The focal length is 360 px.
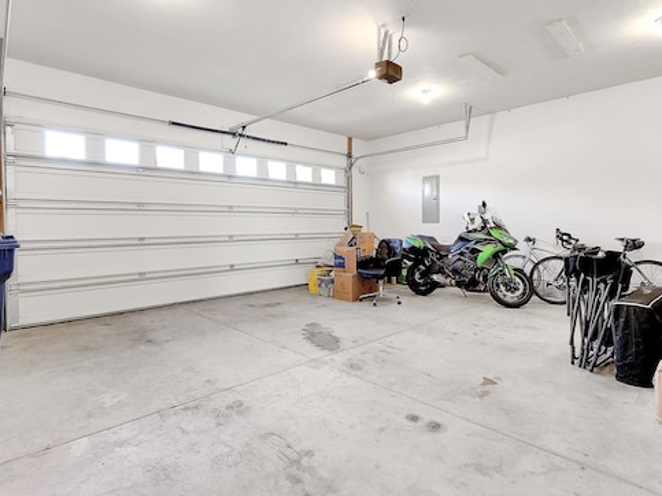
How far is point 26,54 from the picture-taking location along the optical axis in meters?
3.67

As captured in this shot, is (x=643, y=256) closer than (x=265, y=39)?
No

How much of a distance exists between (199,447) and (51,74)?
171 inches

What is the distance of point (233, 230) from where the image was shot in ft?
18.2

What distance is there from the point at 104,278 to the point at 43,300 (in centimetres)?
60

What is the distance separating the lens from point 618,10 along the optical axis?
278cm

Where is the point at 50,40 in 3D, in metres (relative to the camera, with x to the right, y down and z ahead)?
(-2.62, -1.95, 3.39)

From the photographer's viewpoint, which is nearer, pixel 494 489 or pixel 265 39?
pixel 494 489

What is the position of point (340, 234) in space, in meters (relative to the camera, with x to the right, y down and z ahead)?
(0.20, -0.27, 7.14)

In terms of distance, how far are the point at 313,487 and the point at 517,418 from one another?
120 centimetres

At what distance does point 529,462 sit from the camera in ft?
5.43

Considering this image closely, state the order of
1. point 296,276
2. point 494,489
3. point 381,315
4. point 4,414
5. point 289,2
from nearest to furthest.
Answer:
point 494,489 → point 4,414 → point 289,2 → point 381,315 → point 296,276

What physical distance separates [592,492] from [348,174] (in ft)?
20.5

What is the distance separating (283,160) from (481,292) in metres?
3.81

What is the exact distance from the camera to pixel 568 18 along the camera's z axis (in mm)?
2916

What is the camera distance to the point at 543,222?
5153 mm

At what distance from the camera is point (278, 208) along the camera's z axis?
20.0ft

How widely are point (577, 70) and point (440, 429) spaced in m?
4.20

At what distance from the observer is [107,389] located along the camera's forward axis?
8.08ft

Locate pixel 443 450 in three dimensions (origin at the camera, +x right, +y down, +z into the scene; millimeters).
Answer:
(533, 948, 1753)

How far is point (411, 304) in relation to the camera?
484 cm

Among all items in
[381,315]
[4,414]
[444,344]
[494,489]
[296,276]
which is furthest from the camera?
[296,276]

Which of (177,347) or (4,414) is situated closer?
(4,414)
